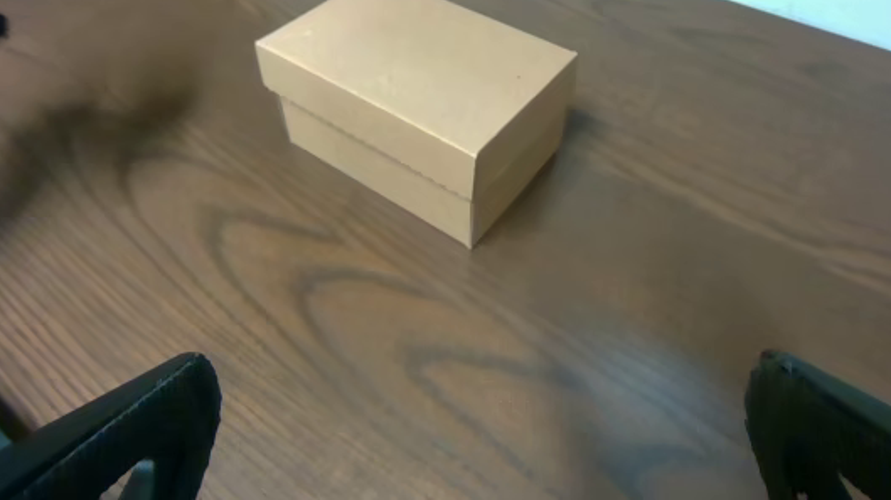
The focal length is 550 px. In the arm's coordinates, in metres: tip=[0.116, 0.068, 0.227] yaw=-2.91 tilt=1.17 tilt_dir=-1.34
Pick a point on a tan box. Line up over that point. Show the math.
Tan box: at (423, 90)
Spot straight below the gripper: below the image
Gap right in the image ≈ -0.036 m
Gap up in the image ≈ 0.260 m
Image right, in the arm's axes = (cos(yaw), sin(yaw)) = (cos(-2.91), sin(-2.91)) = (-0.973, -0.230)
Image up, in the arm's axes = (-sin(yaw), cos(yaw)) = (0.230, -0.973)
Move = gap right × image right + gap up × image up = -0.036 × (-0.973, -0.230) + 0.260 × (0.230, -0.973) = (0.095, -0.245) m
New position = tip + move = (0.116, 0.068) + (0.095, -0.245) = (0.211, -0.177) m
Length of the move = √(0.095² + (-0.245)²) = 0.263 m
Already lined up (within 0.02 m)? 0.263 ≥ 0.02, so no
